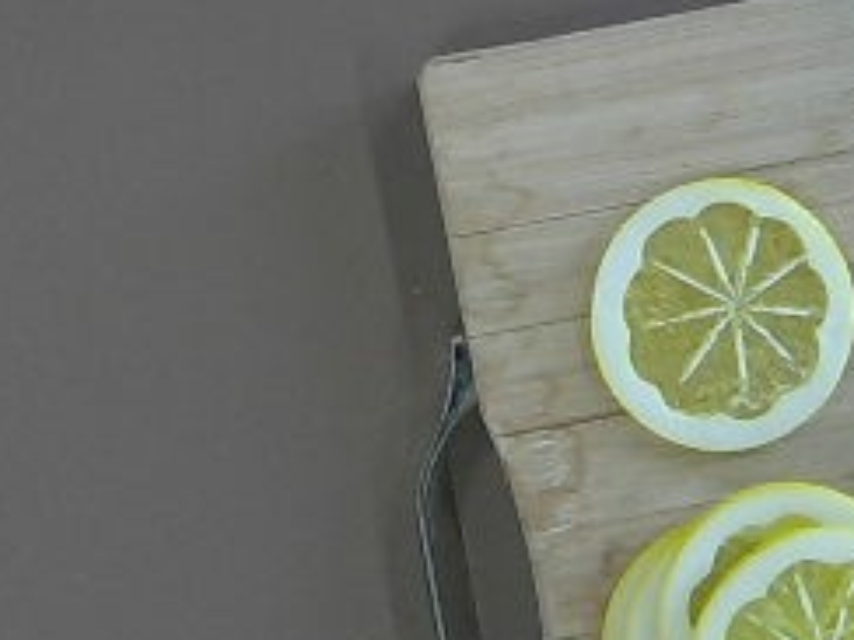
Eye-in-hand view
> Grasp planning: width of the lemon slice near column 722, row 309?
5.7cm
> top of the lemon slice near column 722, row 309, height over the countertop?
1.8cm
